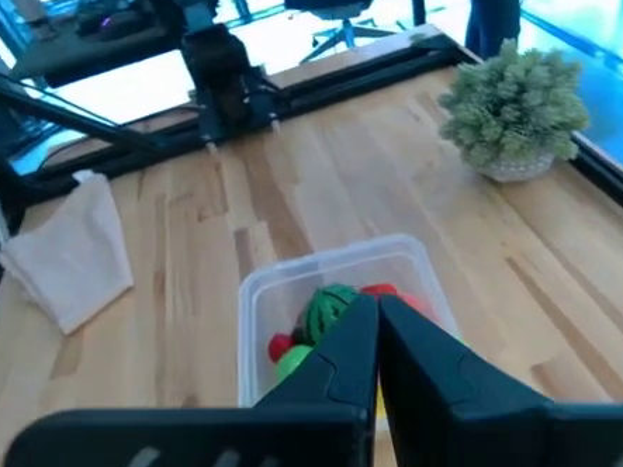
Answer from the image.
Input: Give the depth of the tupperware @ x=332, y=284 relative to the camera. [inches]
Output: roughly 16.0 in
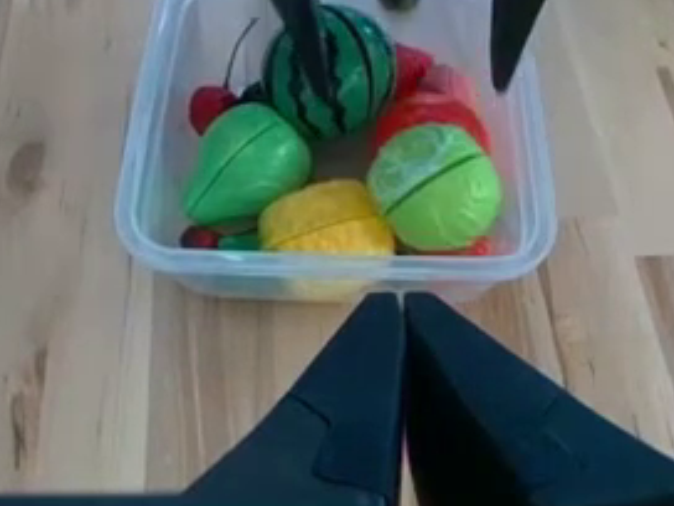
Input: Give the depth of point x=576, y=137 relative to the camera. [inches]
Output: roughly 16.0 in
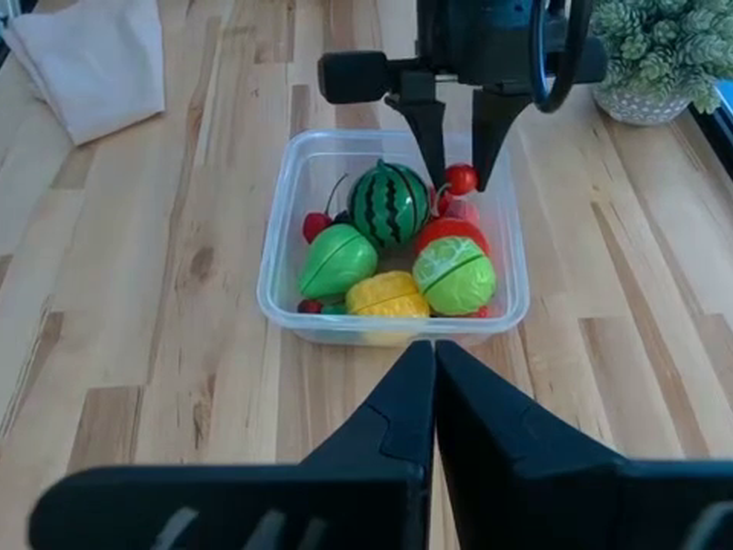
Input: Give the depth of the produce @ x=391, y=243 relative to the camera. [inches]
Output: roughly 14.8 in
